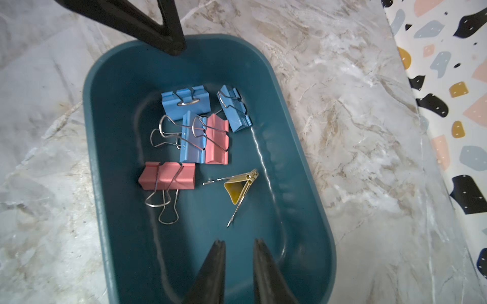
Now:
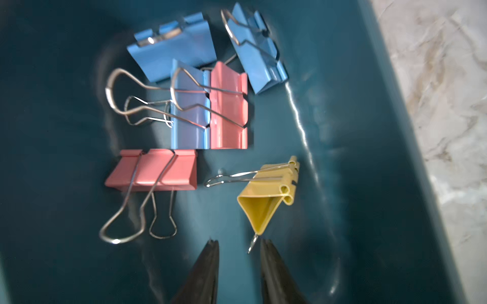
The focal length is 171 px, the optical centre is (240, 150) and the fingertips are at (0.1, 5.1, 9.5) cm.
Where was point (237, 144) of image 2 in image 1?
[221, 160]
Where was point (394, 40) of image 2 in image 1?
[310, 108]
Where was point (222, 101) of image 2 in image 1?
[214, 135]
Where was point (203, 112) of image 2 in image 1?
[202, 140]
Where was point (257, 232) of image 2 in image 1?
[235, 203]
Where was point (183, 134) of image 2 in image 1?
[189, 152]
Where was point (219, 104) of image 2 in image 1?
[212, 136]
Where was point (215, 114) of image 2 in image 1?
[210, 141]
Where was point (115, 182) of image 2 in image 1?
[145, 179]
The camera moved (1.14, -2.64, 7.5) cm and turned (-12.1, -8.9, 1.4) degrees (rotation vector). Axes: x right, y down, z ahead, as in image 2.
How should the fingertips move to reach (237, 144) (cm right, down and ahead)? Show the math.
Match in image 1: (221, 160)
Lens distortion: small
Corrected for the turn = (221, 160) rotated by (12.1, 8.9, -1.4) degrees = (247, 124)
Shift in y = 124 - 144 = -20 px
Pixels from centre = 124 - 150 = -26 px
Depth = (focal length × move down - pixels from centre × move ahead) / shift = (171 × (-2.64) - (-26) × 7.5) / (-20) = (-451.44 - (-195)) / (-20) = -256.44 / (-20) = 12.8 cm
Right of the camera = (x - centre x) × depth / focal length = (237 - 240) × 12.8 / 171 = -0.2 cm
Down from the camera = (y - centre y) × depth / focal length = (144 - 150) × 12.8 / 171 = -0.4 cm
Offset = (right, down, depth) - fingertips = (-0.2, -0.4, 12.8) - (0.1, 5.1, 9.5) = (-0.3, -5.5, 3.3) cm
Between the fingers? no
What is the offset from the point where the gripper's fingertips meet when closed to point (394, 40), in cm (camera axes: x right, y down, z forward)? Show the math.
Match in image 1: (310, 108)
Lens distortion: small
Corrected for the turn = (310, 108) rotated by (12.1, 8.9, -1.4) degrees = (350, 59)
Shift in x = 350 - 394 = -44 px
Pixels from centre = 350 - 240 = 110 px
Depth = (focal length × move right - pixels from centre × move ahead) / shift = (171 × 1.14 - 110 × 7.5) / (-44) = (194.94 - 825) / (-44) = -630.06 / (-44) = 14.3 cm
Right of the camera ≈ 13.0 cm
Down from the camera ≈ -8.6 cm
Offset = (right, down, depth) - fingertips = (13.0, -8.6, 14.3) - (0.1, 5.1, 9.5) = (12.9, -13.7, 4.8) cm
Between the fingers? no
